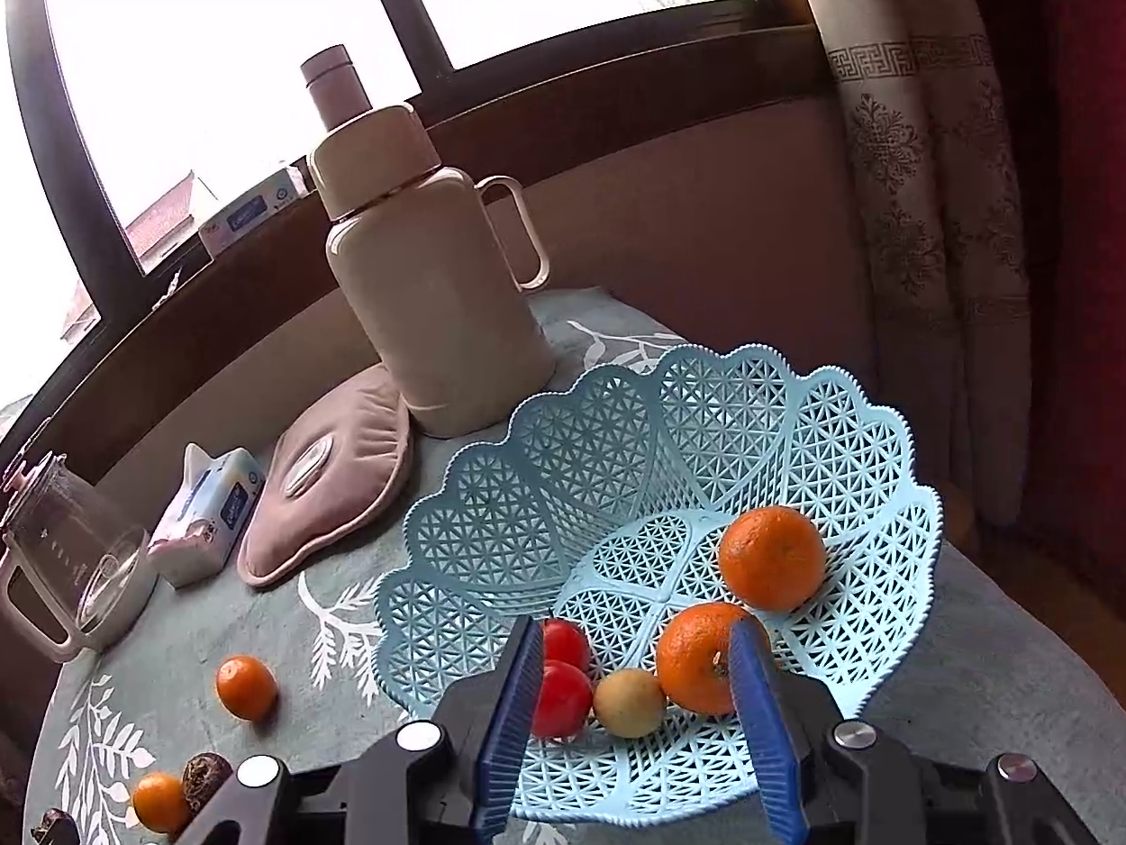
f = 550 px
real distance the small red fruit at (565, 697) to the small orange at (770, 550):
3 inches.
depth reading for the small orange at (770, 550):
8 inches.
